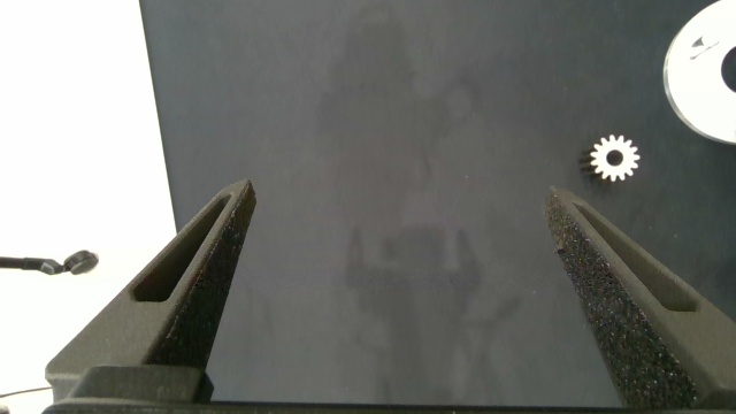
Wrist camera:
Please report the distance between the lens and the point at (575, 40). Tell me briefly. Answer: Depth: 37.4cm.
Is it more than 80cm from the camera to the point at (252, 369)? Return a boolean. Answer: false
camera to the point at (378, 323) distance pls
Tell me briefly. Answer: The camera is 39.3cm from the point at (378, 323).
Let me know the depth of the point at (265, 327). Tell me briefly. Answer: About 40.8cm from the camera.
